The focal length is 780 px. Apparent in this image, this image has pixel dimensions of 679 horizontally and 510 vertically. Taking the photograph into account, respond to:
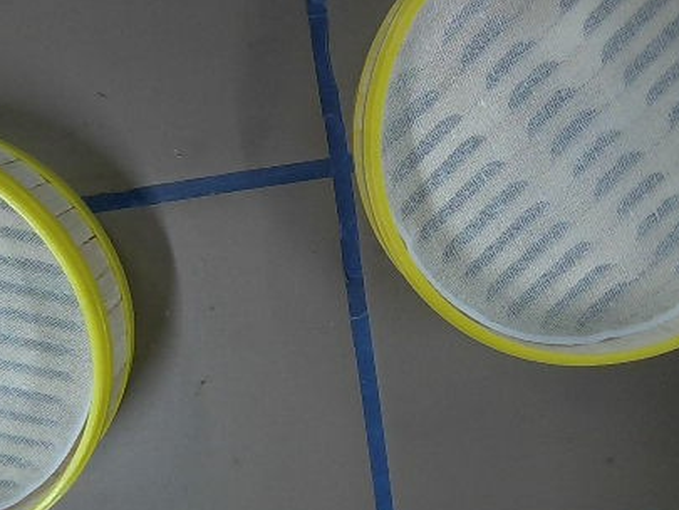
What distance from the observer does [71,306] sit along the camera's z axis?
38.9 cm

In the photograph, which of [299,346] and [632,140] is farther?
[299,346]

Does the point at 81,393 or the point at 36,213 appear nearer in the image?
the point at 36,213

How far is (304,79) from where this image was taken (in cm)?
41.1

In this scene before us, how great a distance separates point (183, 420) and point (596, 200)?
25.2 cm

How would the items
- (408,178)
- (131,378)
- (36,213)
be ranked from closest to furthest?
(36,213) < (408,178) < (131,378)

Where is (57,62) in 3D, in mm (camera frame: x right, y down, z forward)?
(-146, -100, 400)

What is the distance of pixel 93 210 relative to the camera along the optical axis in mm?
414

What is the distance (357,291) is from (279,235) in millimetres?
53

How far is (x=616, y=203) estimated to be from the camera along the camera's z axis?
15.95 inches

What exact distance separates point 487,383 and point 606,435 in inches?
3.01

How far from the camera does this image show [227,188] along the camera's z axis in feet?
1.37

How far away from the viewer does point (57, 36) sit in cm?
39.8

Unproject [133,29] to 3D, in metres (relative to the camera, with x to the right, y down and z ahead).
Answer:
(-0.106, -0.116, 0.400)

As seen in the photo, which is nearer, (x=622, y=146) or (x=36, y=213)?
(x=36, y=213)

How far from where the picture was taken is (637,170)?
40.3cm

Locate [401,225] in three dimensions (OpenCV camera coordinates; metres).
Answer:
(0.031, -0.014, 0.393)

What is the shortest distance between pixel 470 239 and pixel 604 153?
0.08 metres

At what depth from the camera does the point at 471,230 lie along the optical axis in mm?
403

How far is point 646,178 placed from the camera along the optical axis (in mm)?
404

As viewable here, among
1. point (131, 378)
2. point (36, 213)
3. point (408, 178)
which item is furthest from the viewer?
point (131, 378)

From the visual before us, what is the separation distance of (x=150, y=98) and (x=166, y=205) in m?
0.06

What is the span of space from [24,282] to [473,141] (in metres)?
0.24
